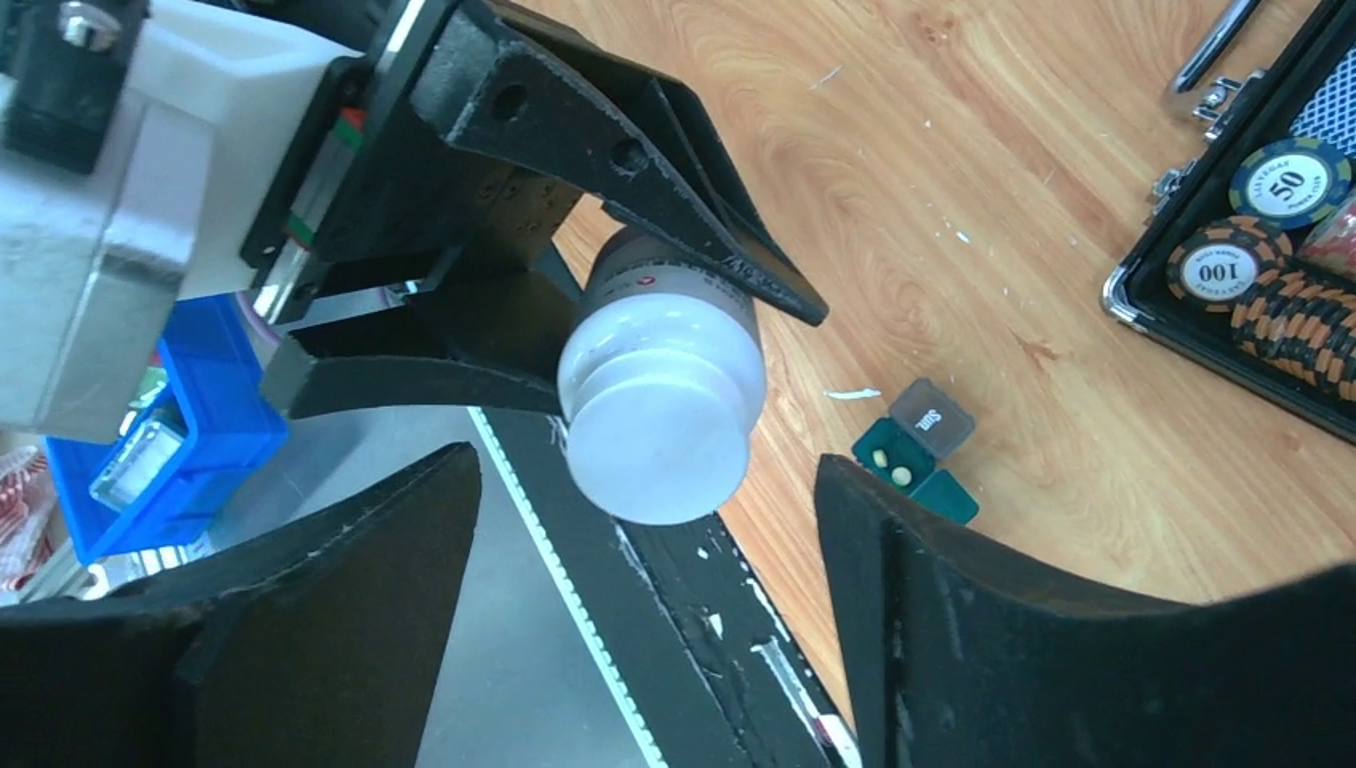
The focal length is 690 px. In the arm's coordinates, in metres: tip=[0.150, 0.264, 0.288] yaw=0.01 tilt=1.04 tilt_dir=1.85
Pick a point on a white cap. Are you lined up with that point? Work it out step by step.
White cap: pixel (656, 448)
Where the gripper would land if lowered straight down: (643, 463)
Gap right in the image ≈ 0.006 m
Gap up in the image ≈ 0.003 m
Image right, in the arm's axes = (cos(yaw), sin(yaw)) = (cos(0.01), sin(0.01)) = (1.000, 0.010)
Image up, in the arm's axes = (-sin(yaw), cos(yaw)) = (-0.010, 1.000)
Move = gap right × image right + gap up × image up = 0.006 × (1.000, 0.010) + 0.003 × (-0.010, 1.000) = (0.006, 0.003) m
New position = tip + move = (0.150, 0.264) + (0.006, 0.003) = (0.156, 0.267) m
Distance to move = √(0.006² + 0.003²) = 0.007 m
Lined up (within 0.02 m)? 0.007 < 0.02, so yes
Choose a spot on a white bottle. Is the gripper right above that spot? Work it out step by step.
White bottle: pixel (661, 380)
Where the gripper would land if lowered straight down: (643, 463)
Gap right in the image ≈ 0.010 m
Gap up in the image ≈ 0.017 m
Image right, in the arm's axes = (cos(yaw), sin(yaw)) = (cos(0.01), sin(0.01)) = (1.000, 0.010)
Image up, in the arm's axes = (-sin(yaw), cos(yaw)) = (-0.010, 1.000)
Move = gap right × image right + gap up × image up = 0.010 × (1.000, 0.010) + 0.017 × (-0.010, 1.000) = (0.010, 0.017) m
New position = tip + move = (0.150, 0.264) + (0.010, 0.017) = (0.160, 0.281) m
Distance to move = √(0.010² + 0.017²) = 0.01972 m
Lined up (within 0.02 m)? 0.01972 < 0.02, so yes
